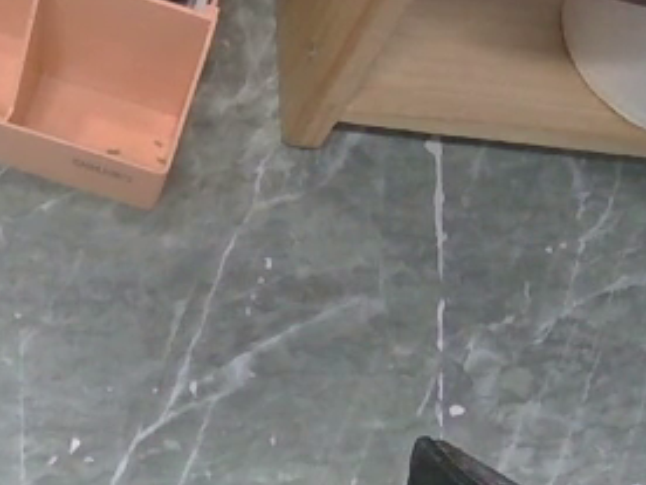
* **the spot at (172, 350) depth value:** 0.46 m
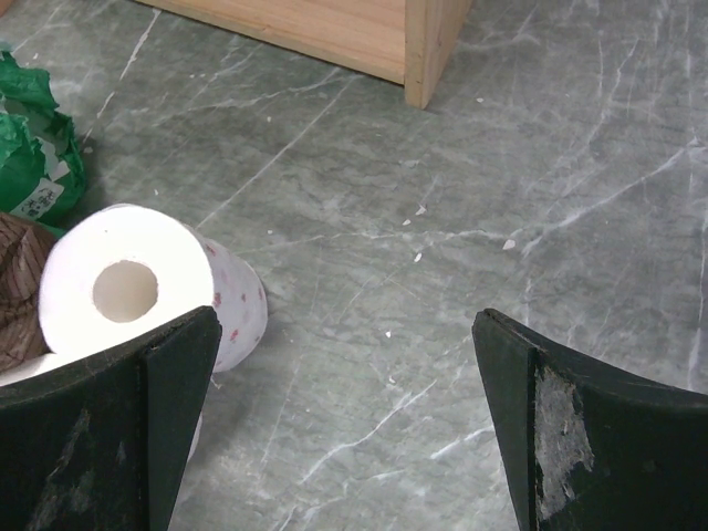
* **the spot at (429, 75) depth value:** 0.34 m
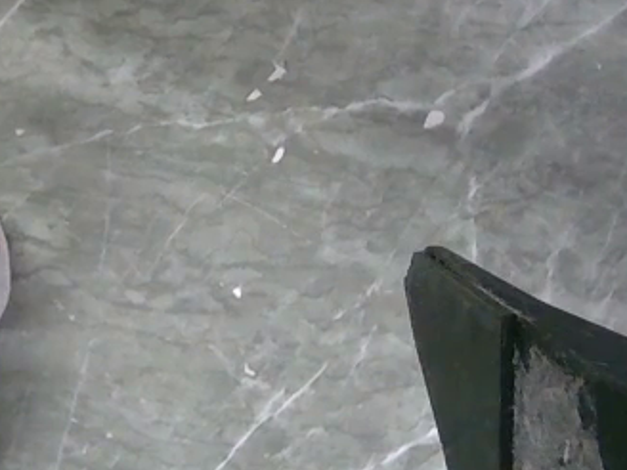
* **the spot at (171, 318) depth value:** 0.35 m
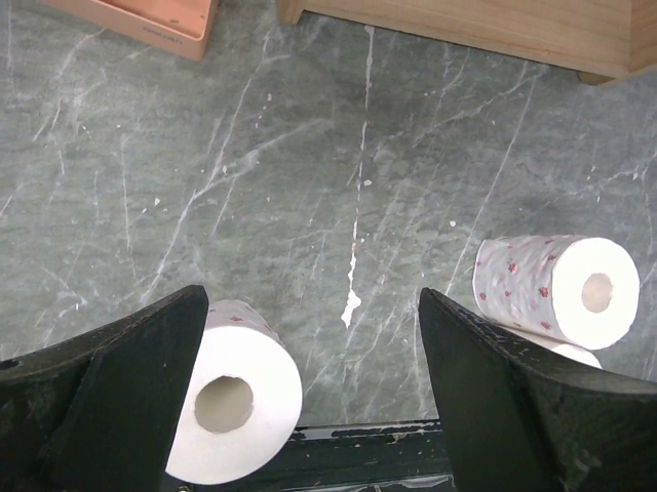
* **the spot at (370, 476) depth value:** 0.43 m
